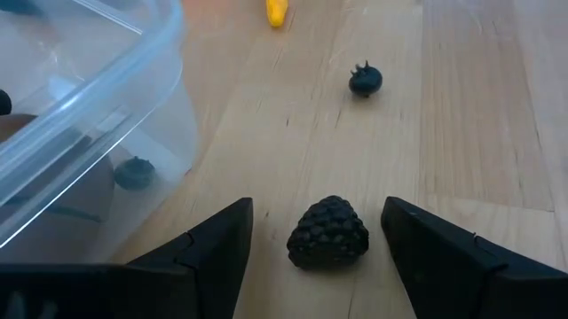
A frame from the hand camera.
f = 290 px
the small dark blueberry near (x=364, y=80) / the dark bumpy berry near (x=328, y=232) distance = 8 cm
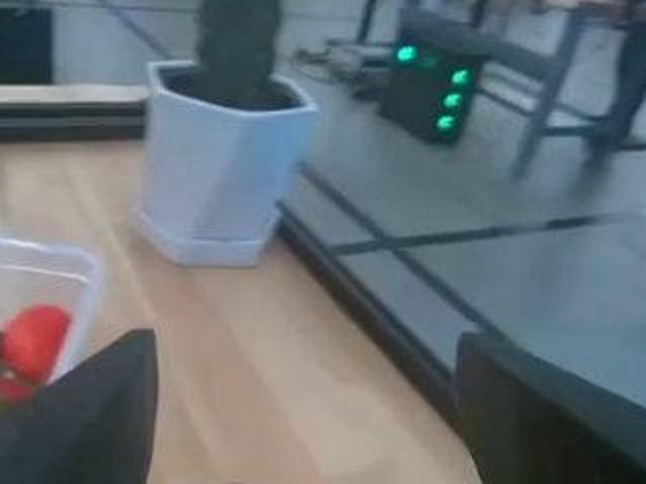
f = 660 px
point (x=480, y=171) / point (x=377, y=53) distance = 81 cm
